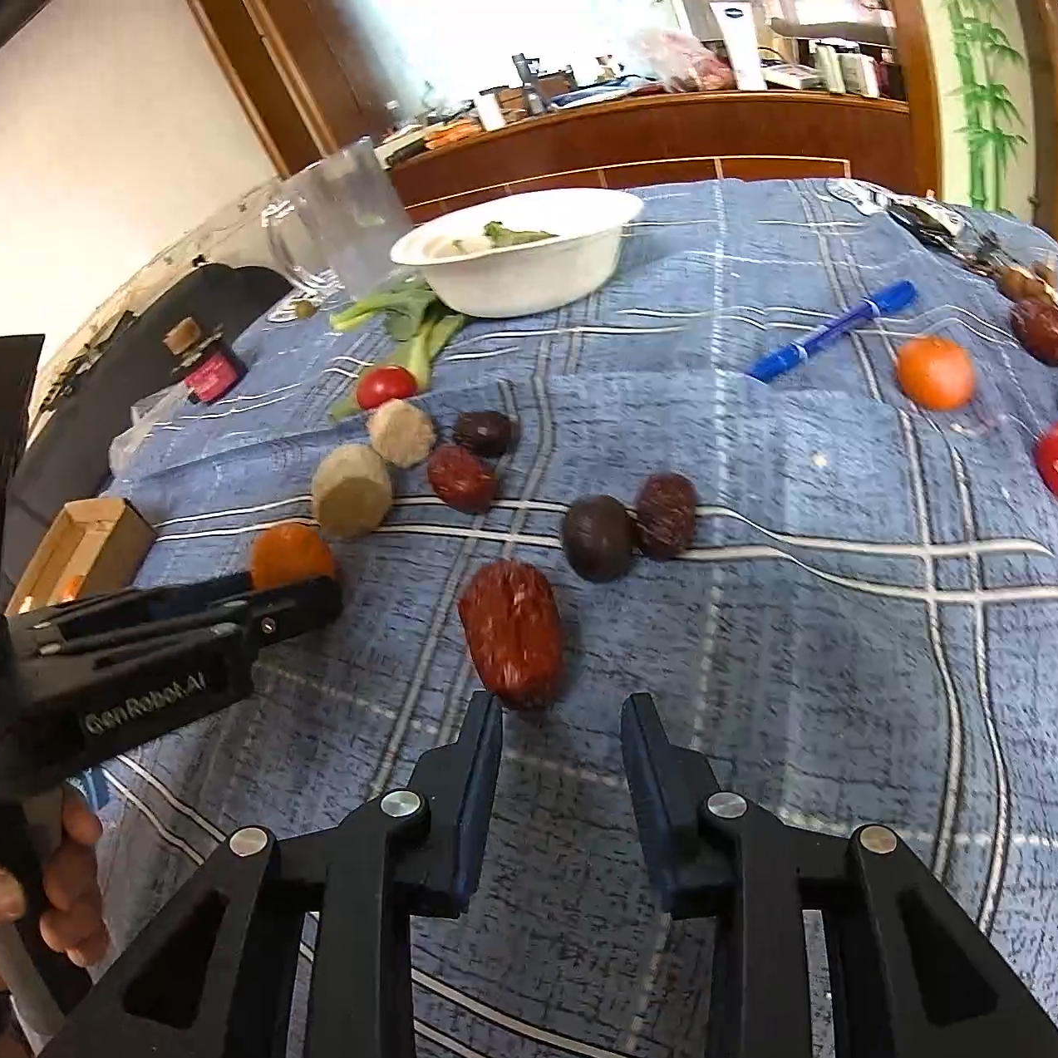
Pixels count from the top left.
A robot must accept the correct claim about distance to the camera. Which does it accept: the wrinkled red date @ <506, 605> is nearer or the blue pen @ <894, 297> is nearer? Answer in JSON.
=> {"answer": "the wrinkled red date is nearer"}
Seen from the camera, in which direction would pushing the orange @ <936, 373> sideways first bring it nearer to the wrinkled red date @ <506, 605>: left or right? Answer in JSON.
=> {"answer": "left"}
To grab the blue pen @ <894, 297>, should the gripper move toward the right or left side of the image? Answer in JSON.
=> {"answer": "right"}
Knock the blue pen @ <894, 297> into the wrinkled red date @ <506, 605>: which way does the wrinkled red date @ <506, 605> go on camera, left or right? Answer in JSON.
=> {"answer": "left"}
